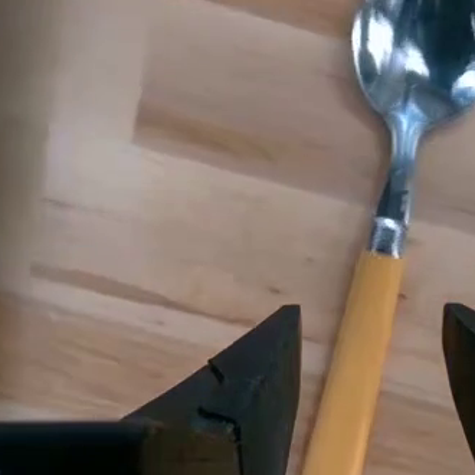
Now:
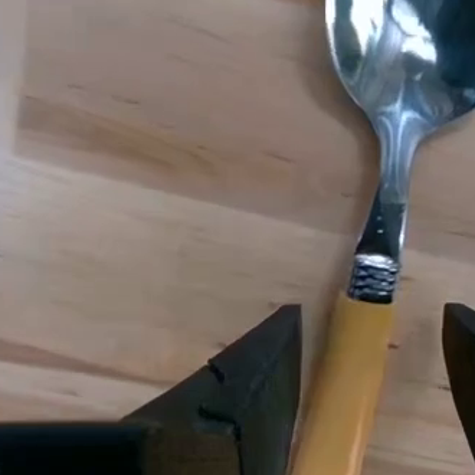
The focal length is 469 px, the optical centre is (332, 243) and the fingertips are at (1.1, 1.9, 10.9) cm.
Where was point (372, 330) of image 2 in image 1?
[387, 278]
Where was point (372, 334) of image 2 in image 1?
[385, 283]
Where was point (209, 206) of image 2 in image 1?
[265, 182]
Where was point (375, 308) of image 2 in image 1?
[388, 260]
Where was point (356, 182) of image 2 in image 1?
[374, 166]
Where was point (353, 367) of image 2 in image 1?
[370, 315]
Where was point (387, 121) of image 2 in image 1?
[397, 121]
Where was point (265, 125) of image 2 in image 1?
[307, 123]
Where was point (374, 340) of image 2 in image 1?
[387, 289]
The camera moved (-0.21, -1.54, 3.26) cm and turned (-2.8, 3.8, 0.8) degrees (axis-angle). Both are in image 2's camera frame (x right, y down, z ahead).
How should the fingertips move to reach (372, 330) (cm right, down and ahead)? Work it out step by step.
Match in image 1: (387, 278)
Lens distortion: small
Without the rotation = (387, 278) rotated by (2.8, -3.8, -0.8) degrees = (356, 254)
Disparity in y = 254 − 330 = -76 px
Pixels from centre = 254 − 243 = 11 px
Depth = (focal length × move down − pixels from centre × move ahead) / disparity = (469 × (-1.54) − 11 × 3.26) / (-76) = (-722.26 − 35.86) / (-76) = -758.12 / (-76) = 10.0 cm
Right of the camera = (x − centre x) × depth / focal length = (372 − 332) × 10.0 / 469 = 0.9 cm
Down from the camera = (y − centre y) × depth / focal length = (330 − 243) × 10.0 / 469 = 1.9 cm
Offset = (right, down, depth) − fingertips = (0.9, 1.9, 10.0) − (1.1, 1.9, 10.9) = (-0.2, 0.0, -0.9) cm
Is that point where the fingertips would close? yes
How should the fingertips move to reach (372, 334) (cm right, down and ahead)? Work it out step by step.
Match in image 1: (385, 283)
Lens distortion: small
Without the rotation = (385, 283) rotated by (2.8, -3.8, -0.8) degrees = (354, 259)
Disparity in y = 259 − 334 = -75 px
Pixels from centre = 259 − 243 = 16 px
Depth = (focal length × move down − pixels from centre × move ahead) / disparity = (469 × (-1.54) − 16 × 3.26) / (-75) = (-722.26 − 52.16) / (-75) = -774.42 / (-75) = 10.3 cm
Right of the camera = (x − centre x) × depth / focal length = (372 − 332) × 10.3 / 469 = 0.9 cm
Down from the camera = (y − centre y) × depth / focal length = (334 − 243) × 10.3 / 469 = 2.0 cm
Offset = (right, down, depth) − fingertips = (0.9, 2.0, 10.3) − (1.1, 1.9, 10.9) = (-0.2, 0.1, -0.6) cm
Is that point where the fingertips would close? yes
